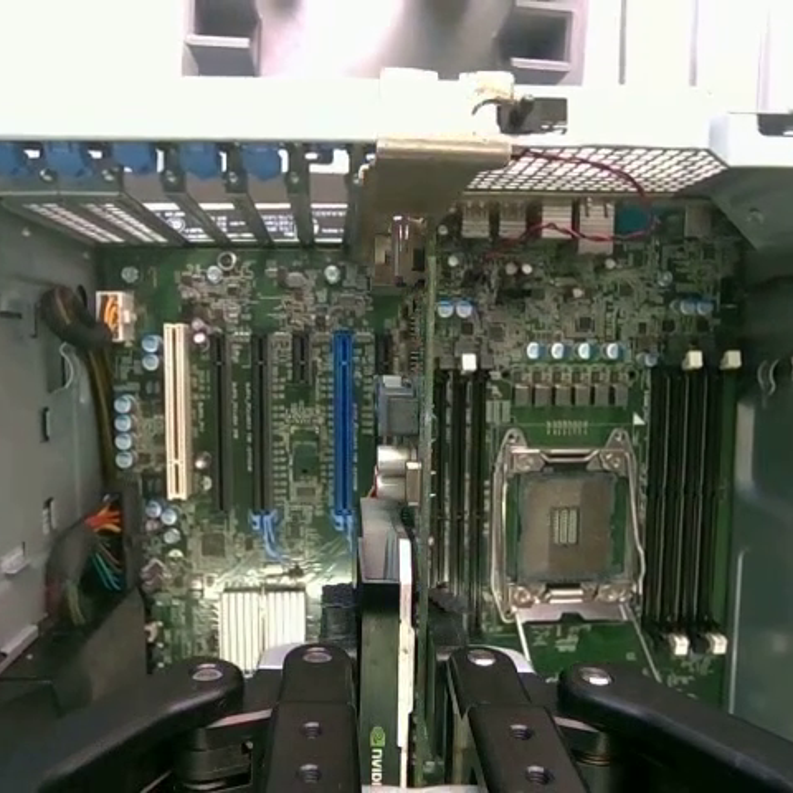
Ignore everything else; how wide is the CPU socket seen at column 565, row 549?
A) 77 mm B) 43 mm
A
